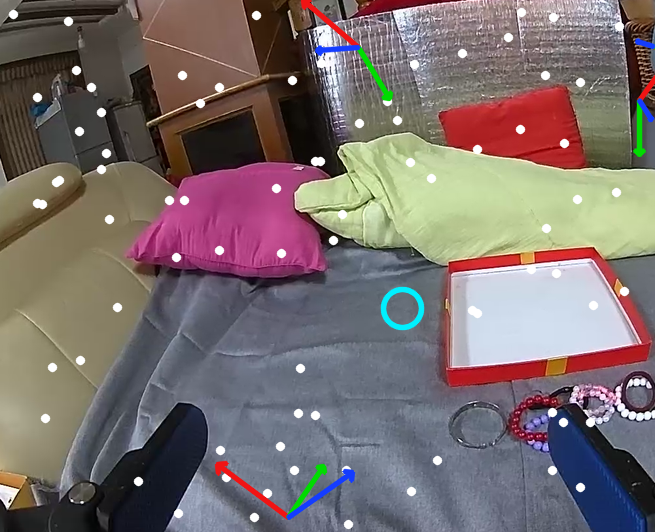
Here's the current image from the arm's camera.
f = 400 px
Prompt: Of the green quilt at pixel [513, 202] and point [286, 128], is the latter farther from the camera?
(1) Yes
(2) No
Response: (1)

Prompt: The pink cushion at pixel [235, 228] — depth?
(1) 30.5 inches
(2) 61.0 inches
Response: (1)

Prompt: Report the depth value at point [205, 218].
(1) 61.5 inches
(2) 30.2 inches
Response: (2)

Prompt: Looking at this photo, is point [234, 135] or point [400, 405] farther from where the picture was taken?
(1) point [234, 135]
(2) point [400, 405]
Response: (1)

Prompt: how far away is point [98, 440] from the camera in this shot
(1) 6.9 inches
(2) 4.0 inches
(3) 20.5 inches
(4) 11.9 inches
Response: (3)

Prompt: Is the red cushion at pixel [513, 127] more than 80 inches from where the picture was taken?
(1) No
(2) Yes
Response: (1)

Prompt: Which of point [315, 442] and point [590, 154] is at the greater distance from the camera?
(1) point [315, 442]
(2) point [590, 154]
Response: (2)

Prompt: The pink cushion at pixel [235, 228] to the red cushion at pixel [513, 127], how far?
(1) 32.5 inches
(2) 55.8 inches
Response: (1)

